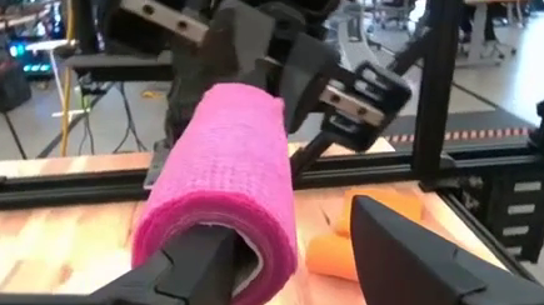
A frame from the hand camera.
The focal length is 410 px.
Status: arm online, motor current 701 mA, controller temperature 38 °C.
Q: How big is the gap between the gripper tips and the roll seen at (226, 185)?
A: 1.0 in
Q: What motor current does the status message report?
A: 701 mA
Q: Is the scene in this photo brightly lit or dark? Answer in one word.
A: Bright
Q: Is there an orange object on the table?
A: Yes, there is.
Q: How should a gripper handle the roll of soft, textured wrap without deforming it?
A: Grip it gently around its outer sides, using only enough force to keep it from slipping.
